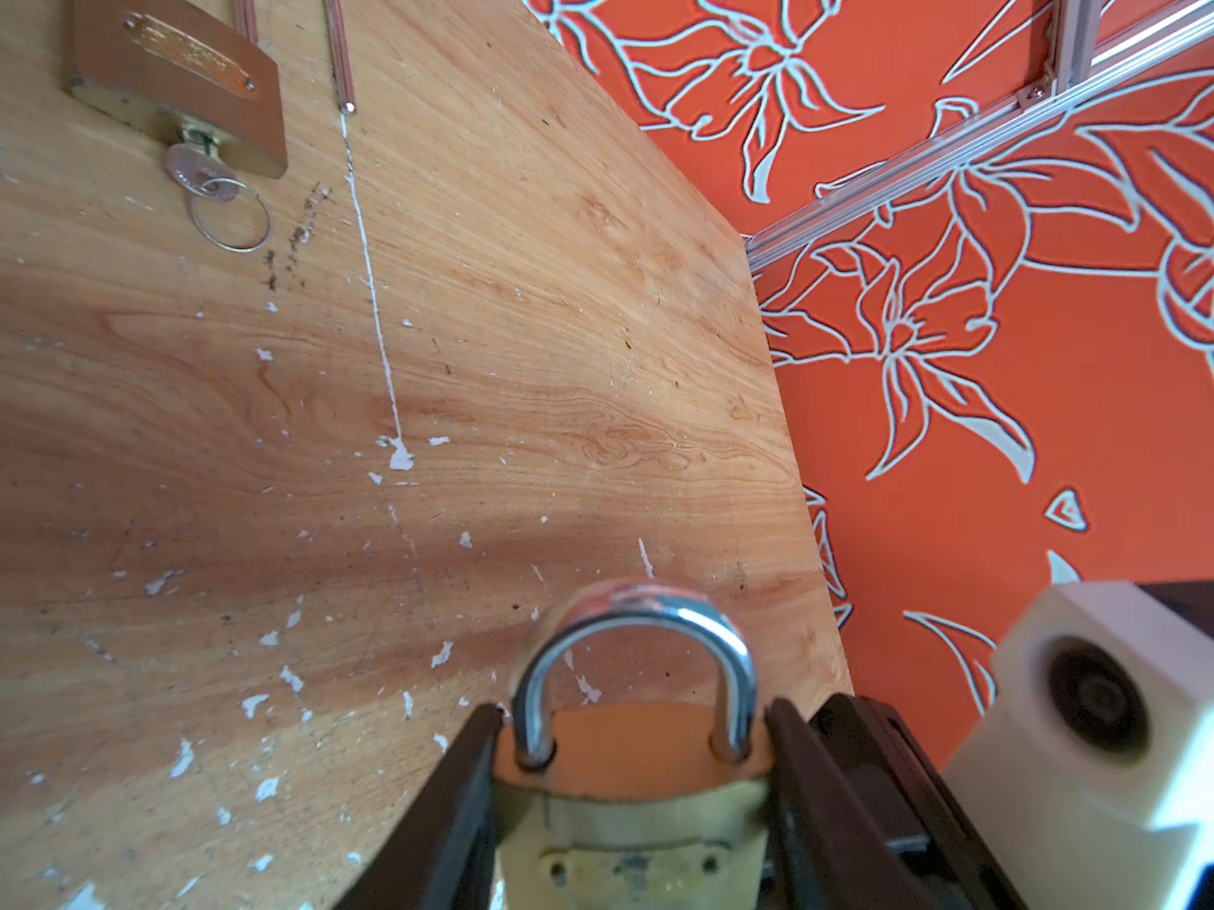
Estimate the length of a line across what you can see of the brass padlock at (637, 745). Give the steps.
Real span ≈ 4.4 cm
Edges: (496, 745), (770, 745)
Span in pixels = 770 - 496 = 274 px
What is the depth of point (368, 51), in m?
0.26
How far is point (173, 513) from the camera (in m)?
0.15
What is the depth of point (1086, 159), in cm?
58.7
